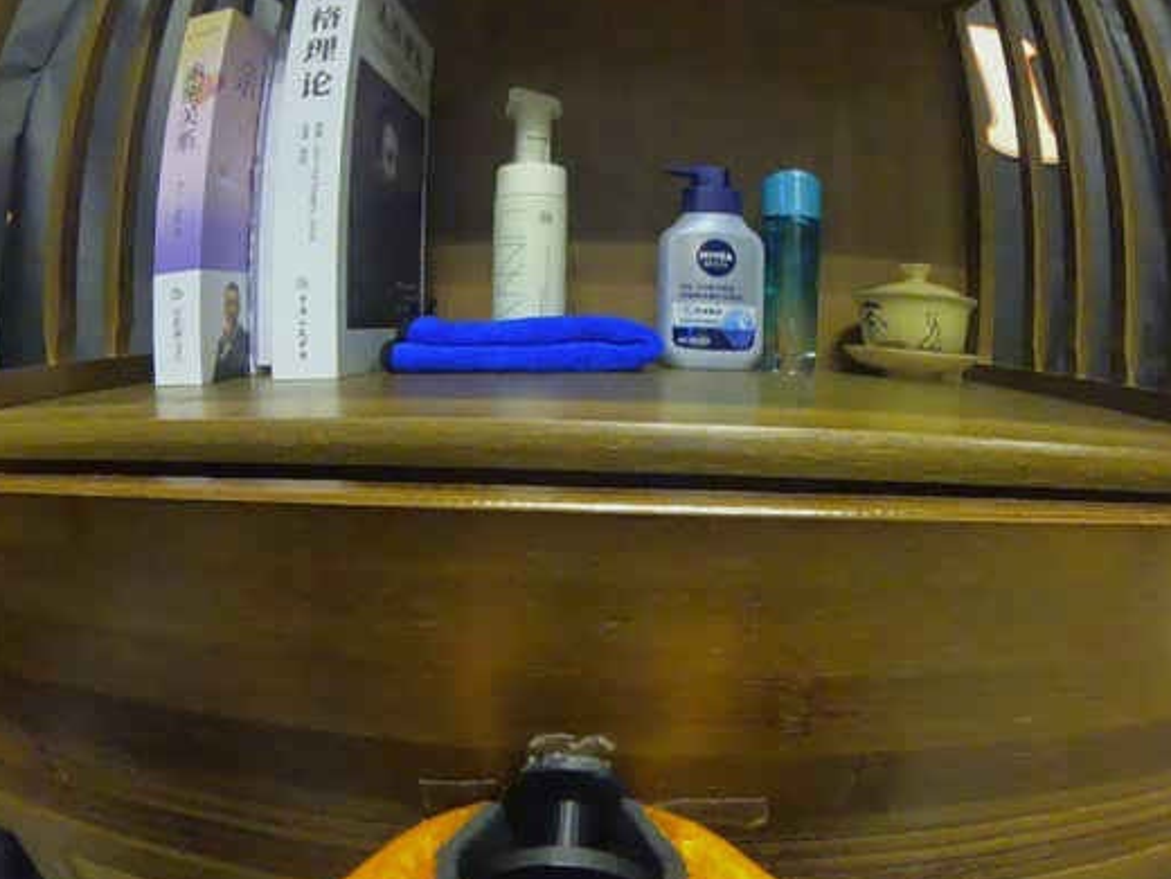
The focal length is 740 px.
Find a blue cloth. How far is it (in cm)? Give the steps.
Location: (577, 343)
Endpoints: (392, 343), (658, 343)
Span in the image = 658 - 392 = 266 px
True span ~ 13.2 cm
Depth = focal length * true span / span in the image = 740 * 13.2 / 266 = 36.7 cm
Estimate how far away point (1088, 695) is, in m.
0.146
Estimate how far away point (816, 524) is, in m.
0.137
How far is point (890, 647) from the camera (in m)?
0.145
